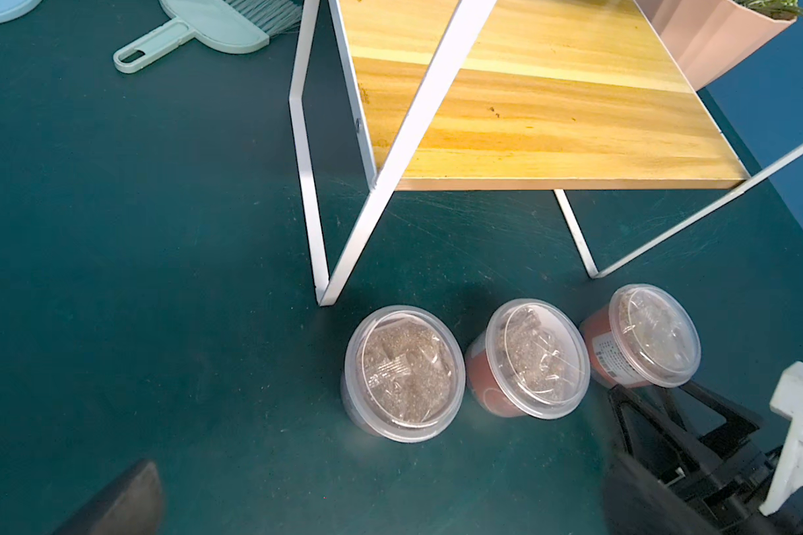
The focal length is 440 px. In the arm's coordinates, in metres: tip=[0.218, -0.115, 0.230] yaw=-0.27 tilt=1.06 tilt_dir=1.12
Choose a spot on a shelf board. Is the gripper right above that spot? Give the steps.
Shelf board: pixel (572, 107)
Spot straight below the gripper: (272, 490)
Error right in the image ≈ 0.150 m
Error up in the image ≈ 0.196 m
Image right, in the arm's axes = (cos(yaw), sin(yaw)) = (cos(-0.27), sin(-0.27)) = (0.964, -0.267)
Image up, in the arm's axes = (-sin(yaw), cos(yaw)) = (0.267, 0.964)
Move = error right * image right + error up * image up = 0.150 * (0.964, -0.267) + 0.196 * (0.267, 0.964) = (0.197, 0.149) m
Target = tip + move = (0.218, -0.115) + (0.197, 0.149) = (0.415, 0.034) m
Length of the move = sqrt(0.197^2 + 0.149^2) = 0.247 m
Lined up (within 0.02 m)? 0.247 >= 0.02, so no
